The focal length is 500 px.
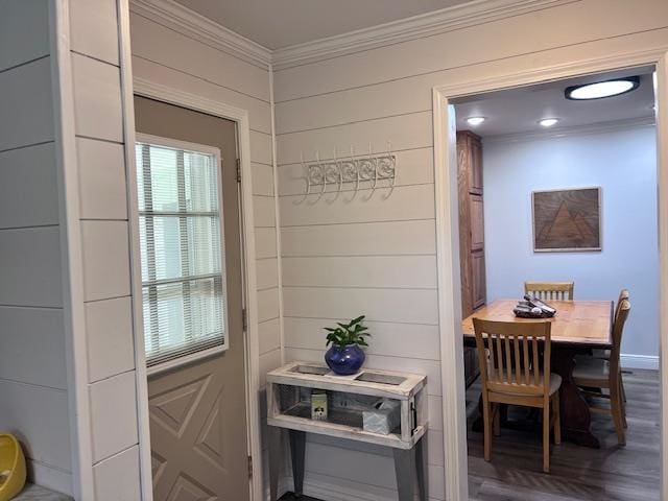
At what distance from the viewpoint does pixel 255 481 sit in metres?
2.61

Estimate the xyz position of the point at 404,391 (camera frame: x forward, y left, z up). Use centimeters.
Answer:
(226, -32, -64)

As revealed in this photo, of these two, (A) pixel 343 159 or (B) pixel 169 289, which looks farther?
(A) pixel 343 159

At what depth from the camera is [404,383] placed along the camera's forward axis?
236 cm

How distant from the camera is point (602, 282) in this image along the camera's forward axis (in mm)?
5137

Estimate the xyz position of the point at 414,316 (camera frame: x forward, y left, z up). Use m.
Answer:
(2.49, -0.40, -0.33)

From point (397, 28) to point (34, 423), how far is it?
2.19 m

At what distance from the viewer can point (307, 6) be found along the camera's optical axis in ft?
7.25

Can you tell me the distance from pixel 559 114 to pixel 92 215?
14.1 ft

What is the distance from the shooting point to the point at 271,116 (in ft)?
9.16

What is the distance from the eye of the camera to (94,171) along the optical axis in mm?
1212

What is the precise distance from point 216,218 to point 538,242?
13.2 ft

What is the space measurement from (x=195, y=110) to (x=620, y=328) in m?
2.88

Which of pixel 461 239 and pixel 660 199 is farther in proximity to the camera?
pixel 461 239

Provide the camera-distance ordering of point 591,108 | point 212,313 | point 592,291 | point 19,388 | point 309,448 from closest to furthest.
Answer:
point 19,388 < point 212,313 < point 309,448 < point 591,108 < point 592,291

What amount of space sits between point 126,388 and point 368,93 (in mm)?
1861

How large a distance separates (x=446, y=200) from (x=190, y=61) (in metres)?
1.34

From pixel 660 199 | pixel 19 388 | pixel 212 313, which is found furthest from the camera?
pixel 212 313

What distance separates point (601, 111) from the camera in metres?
4.43

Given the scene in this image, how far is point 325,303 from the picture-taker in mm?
2730

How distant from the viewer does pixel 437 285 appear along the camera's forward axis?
242 centimetres

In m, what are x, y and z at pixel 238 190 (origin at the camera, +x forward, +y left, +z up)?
(2.53, 0.48, 0.30)

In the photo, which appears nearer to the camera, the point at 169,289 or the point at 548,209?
the point at 169,289
